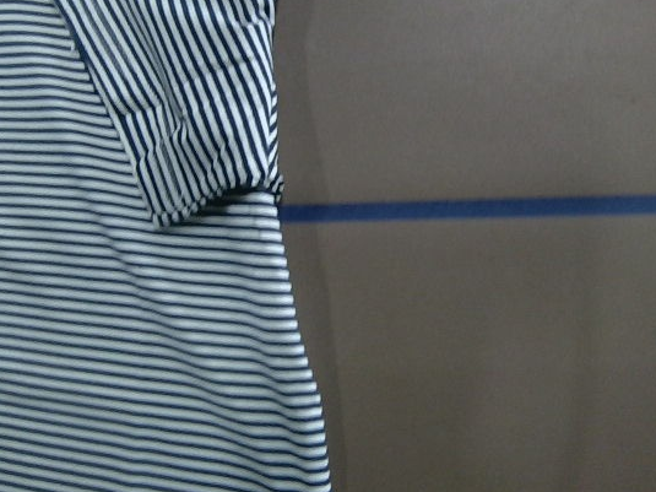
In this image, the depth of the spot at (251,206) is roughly 29 cm.
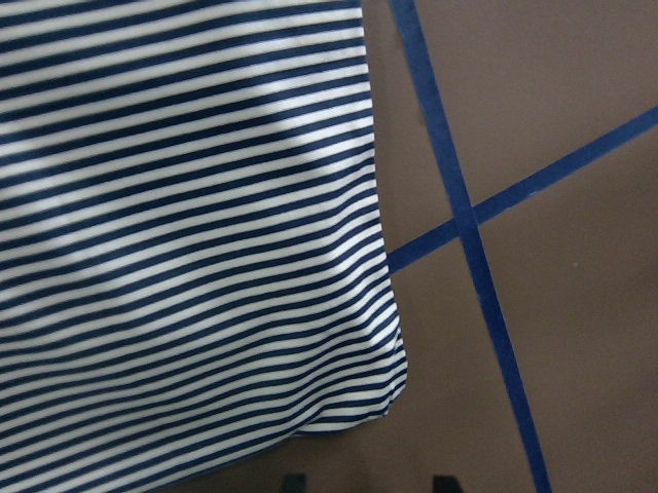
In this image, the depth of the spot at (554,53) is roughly 22 cm.
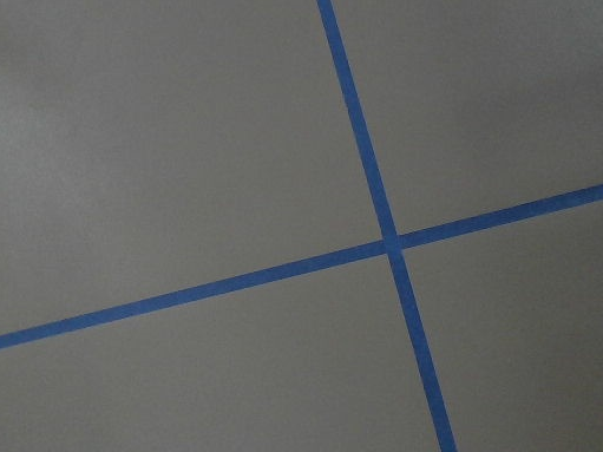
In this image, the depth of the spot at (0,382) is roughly 41 cm.
